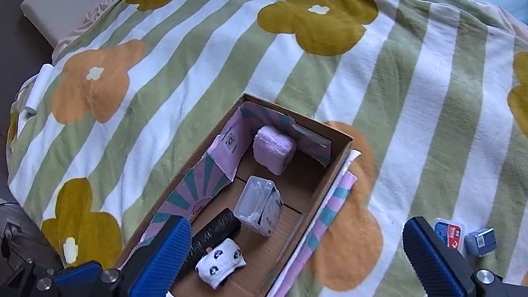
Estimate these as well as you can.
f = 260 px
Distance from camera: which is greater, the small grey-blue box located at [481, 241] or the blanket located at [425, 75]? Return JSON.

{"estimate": "blanket"}

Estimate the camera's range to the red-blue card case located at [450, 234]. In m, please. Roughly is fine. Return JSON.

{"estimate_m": 0.31}

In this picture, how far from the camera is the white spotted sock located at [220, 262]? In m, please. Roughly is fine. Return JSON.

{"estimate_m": 0.31}

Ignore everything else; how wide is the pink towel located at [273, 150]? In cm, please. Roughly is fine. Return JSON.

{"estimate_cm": 6}

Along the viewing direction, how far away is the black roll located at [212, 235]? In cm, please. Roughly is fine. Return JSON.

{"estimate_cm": 33}

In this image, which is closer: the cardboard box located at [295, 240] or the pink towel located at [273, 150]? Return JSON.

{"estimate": "cardboard box"}

